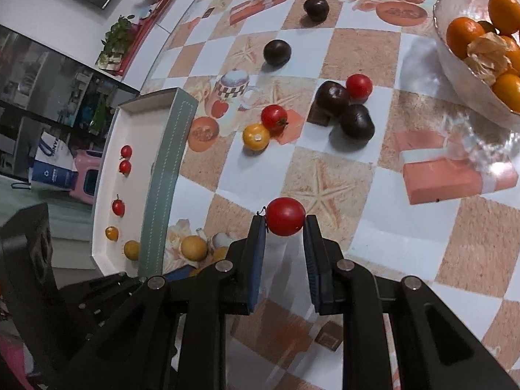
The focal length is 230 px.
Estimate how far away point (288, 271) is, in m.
0.157
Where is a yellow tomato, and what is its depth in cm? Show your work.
Pixel: (256, 136)
Opposite edges: (242, 137), (269, 137)
Size in the image = 269 - 242 = 27 px
Actual size ≈ 2.2 cm
Distance = focal length * actual size / size in the image = 230 * 2.2 / 27 = 18.7 cm
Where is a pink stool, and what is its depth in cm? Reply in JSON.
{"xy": [91, 159], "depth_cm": 102.0}
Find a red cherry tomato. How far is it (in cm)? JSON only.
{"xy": [358, 85], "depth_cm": 14.7}
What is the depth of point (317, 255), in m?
0.085
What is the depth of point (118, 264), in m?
0.268
